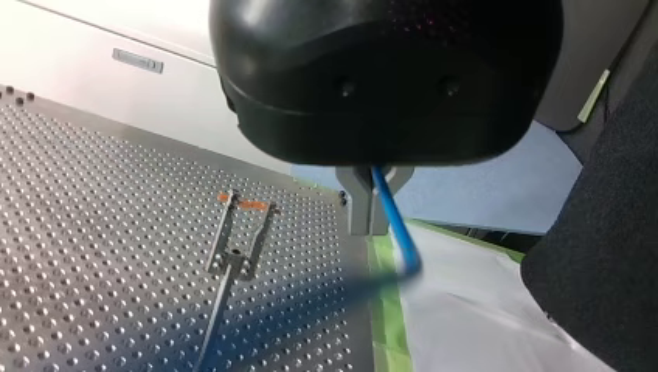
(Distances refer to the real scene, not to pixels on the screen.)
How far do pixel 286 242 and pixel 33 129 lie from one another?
368 millimetres

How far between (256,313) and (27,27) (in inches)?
41.00

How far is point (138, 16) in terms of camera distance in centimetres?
110.9

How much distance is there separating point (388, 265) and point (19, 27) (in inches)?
41.42

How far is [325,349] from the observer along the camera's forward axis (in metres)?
0.446

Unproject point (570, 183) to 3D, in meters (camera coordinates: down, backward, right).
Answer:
(-0.036, -1.002, 0.500)

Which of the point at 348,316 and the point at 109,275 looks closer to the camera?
the point at 109,275

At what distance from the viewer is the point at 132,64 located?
3.758 ft

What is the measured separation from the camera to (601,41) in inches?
42.07

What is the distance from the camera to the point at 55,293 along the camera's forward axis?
395 mm

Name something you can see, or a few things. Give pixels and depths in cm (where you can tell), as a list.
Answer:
- clip (247, 205)
- thin post (230, 256): 31.9 cm
- cable (393, 225)

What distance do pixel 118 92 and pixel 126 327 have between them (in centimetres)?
94.7

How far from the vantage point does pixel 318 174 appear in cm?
87.5

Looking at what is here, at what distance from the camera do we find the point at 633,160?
0.666 m

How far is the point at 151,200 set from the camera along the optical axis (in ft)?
1.875

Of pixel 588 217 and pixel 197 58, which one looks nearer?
pixel 588 217

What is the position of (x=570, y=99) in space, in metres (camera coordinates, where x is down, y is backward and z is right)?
(-0.244, -1.147, 0.571)
